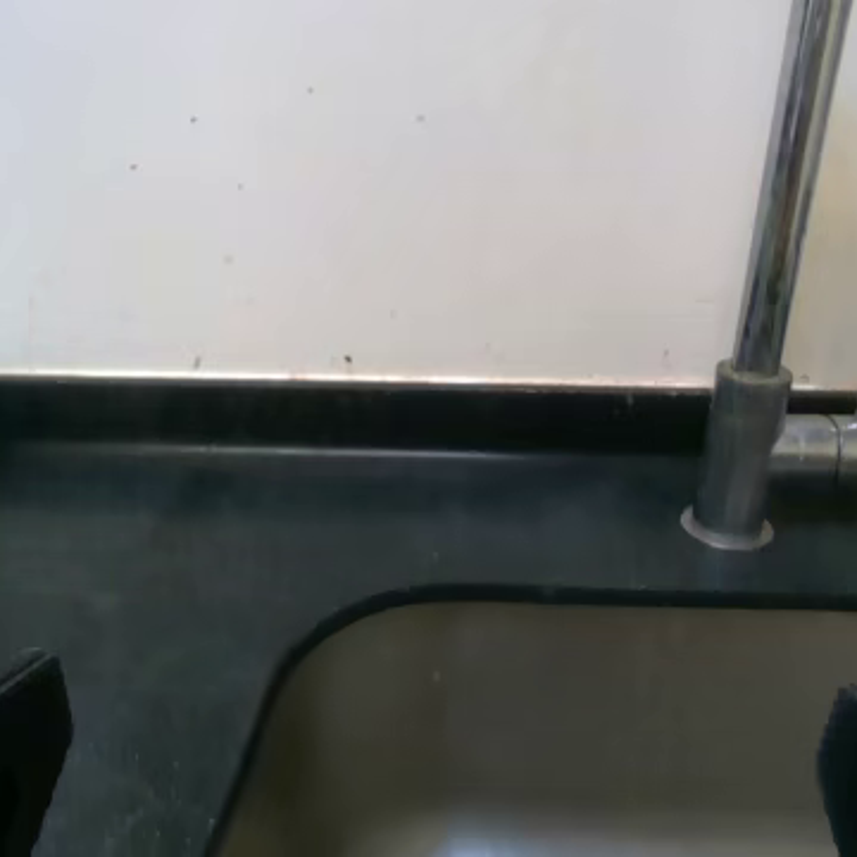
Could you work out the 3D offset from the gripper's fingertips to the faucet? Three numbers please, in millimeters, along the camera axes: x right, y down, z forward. 162, -32, 298
